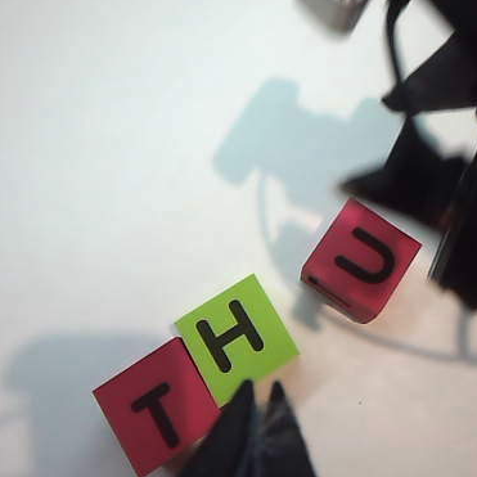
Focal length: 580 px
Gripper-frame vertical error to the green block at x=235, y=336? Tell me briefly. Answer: It's 154 millimeters down in the gripper's frame.
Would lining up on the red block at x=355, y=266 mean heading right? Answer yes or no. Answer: yes
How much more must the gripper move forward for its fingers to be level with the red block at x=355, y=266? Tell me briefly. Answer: 196 millimeters from the fingertips.
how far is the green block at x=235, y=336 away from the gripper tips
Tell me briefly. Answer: About 233 millimeters from the green block at x=235, y=336.
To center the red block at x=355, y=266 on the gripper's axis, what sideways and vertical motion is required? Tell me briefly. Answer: Go 29 millimeters right and 126 millimeters down.
